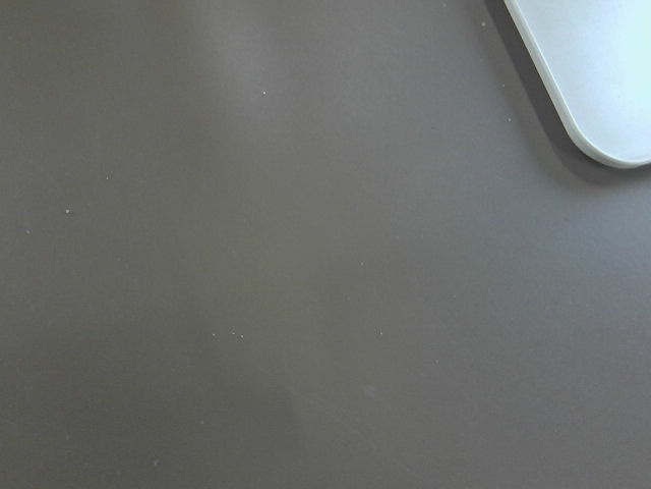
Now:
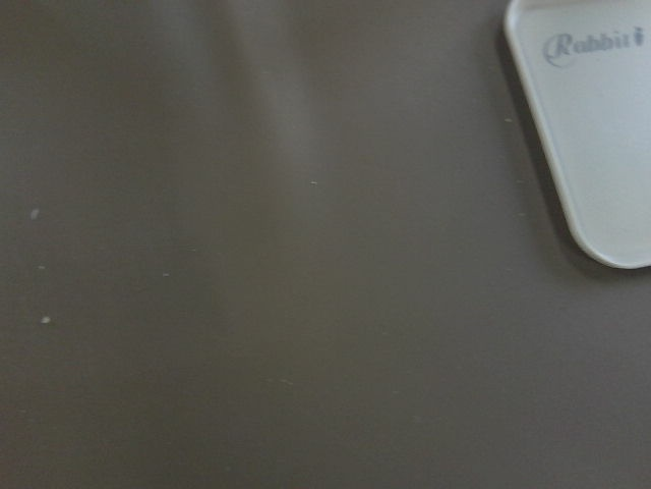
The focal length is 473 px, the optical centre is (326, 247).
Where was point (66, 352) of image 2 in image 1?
out of view
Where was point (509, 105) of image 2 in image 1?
[481, 8]
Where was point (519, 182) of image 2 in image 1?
[503, 86]
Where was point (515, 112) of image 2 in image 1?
[488, 16]
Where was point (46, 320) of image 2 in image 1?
out of view
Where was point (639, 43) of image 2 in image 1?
out of view
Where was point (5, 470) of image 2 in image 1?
out of view
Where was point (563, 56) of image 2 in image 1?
out of view
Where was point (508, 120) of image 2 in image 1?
[482, 24]
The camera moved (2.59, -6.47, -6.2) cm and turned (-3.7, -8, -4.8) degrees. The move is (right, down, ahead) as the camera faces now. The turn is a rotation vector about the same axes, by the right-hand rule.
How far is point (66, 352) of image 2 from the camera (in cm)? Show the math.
Match in image 1: out of view, so can't triangulate
Depth: about 30.1 cm
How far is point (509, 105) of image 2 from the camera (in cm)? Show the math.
Match in image 1: (481, 8)
Lens distortion: small
With the camera's turn undone = (481, 8) rotated by (3.7, 8, 4.8) degrees = (589, -30)
Disparity in y = -30 - 105 = -135 px
Pixels from centre = -30 - 247 = -277 px
Depth = (focal length * move down - pixels from centre * move ahead) / disparity = (473 * (-6.47) - (-277) * (-6.2)) / (-135) = (-3060.31 - 1717.4) / (-135) = -4777.71 / (-135) = 35.4 cm
